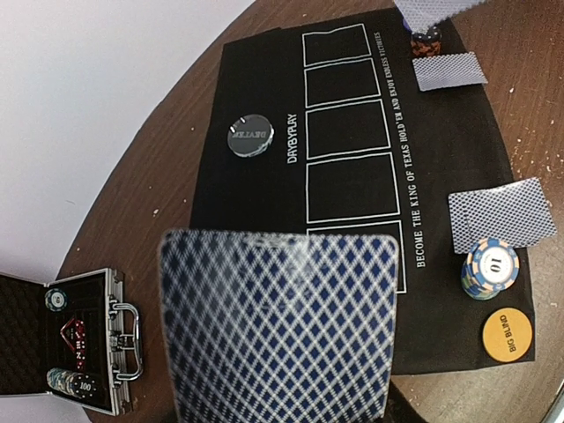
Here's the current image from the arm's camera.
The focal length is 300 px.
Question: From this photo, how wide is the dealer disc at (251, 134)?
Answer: 5.8 centimetres.

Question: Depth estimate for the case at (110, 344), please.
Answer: 31.6 centimetres.

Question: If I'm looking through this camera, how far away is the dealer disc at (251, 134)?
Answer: 36.2 centimetres.

